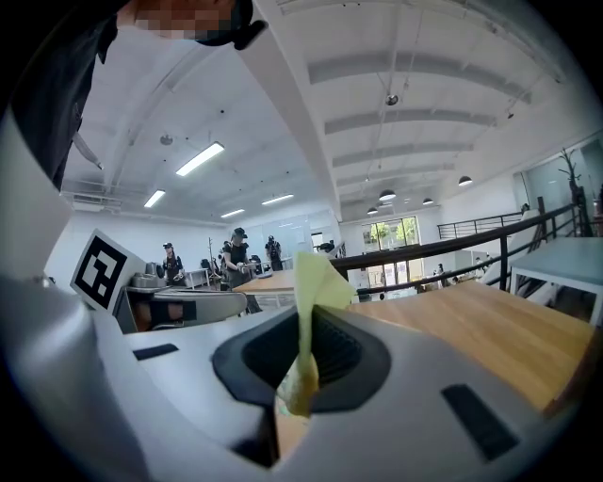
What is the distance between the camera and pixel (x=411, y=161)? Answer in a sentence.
The depth is 12.8 ft.
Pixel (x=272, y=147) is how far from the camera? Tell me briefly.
10.3 ft.
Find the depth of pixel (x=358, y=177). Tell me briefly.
Close to 16.3 ft.
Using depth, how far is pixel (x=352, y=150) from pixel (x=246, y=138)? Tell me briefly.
approx 9.4 ft
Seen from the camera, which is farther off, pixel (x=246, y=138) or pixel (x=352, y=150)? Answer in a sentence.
Pixel (x=352, y=150) sits farther back.
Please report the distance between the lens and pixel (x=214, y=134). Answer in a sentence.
I'd say 7.2 ft.
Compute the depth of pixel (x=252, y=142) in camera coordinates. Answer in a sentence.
The camera is 9.2 ft from pixel (x=252, y=142).
